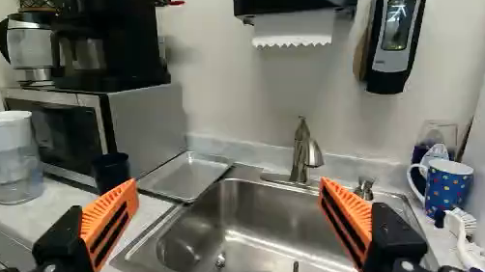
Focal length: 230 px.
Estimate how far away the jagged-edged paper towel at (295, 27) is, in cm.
58.4
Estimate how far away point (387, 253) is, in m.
0.11
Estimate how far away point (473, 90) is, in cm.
60.3
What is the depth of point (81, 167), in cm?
72.7
